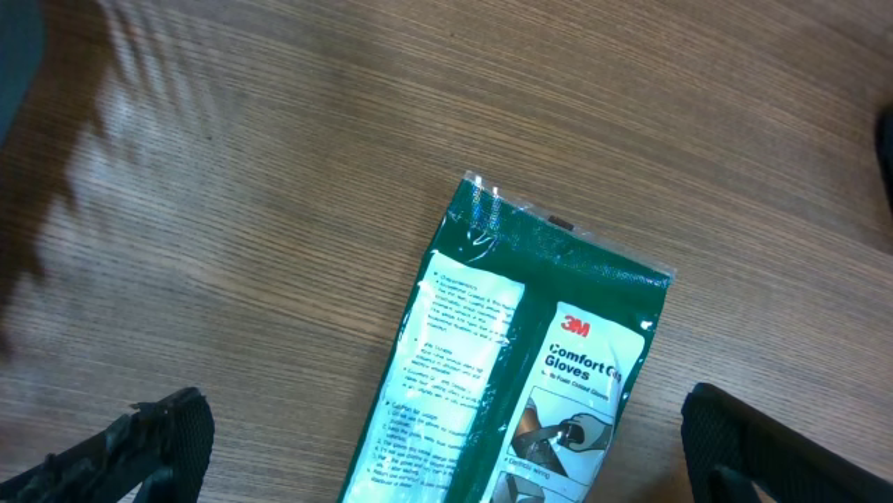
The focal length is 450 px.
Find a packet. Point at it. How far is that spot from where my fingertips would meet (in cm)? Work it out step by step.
Where the fingertips would meet: at (442, 413), depth ≈ 9.5 cm
Packet: at (535, 306), depth ≈ 23.8 cm
Forward = object depth - fingertip depth = 23.8 - 9.5 = 14.3 cm
Right of the fingertips ≈ 4.7 cm
Down from the fingertips ≈ -0.5 cm
Distance = √(forward² + right² + down²) = √(14.3² + 4.7² + (-0.5)²) = 15.1 cm
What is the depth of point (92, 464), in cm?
6.4
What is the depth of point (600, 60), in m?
0.272
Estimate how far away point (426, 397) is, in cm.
22.5
